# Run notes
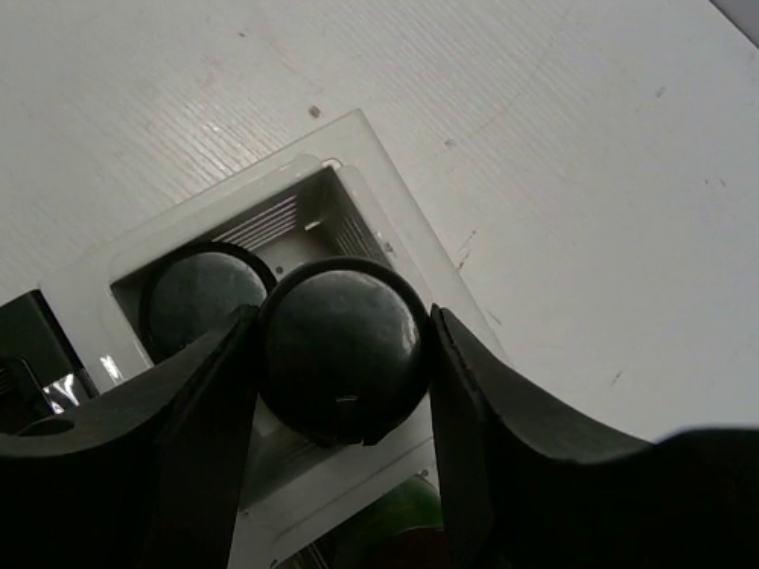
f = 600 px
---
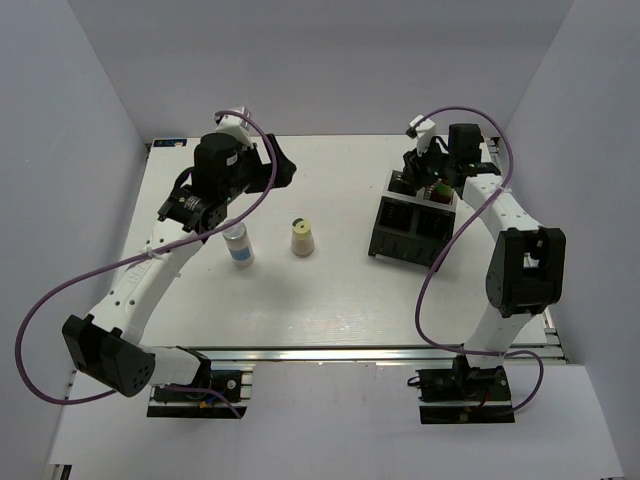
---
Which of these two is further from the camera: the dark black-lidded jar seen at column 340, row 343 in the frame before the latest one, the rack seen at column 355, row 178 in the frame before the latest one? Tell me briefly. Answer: That would be the rack.
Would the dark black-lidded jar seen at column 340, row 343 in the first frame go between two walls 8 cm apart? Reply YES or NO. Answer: YES.
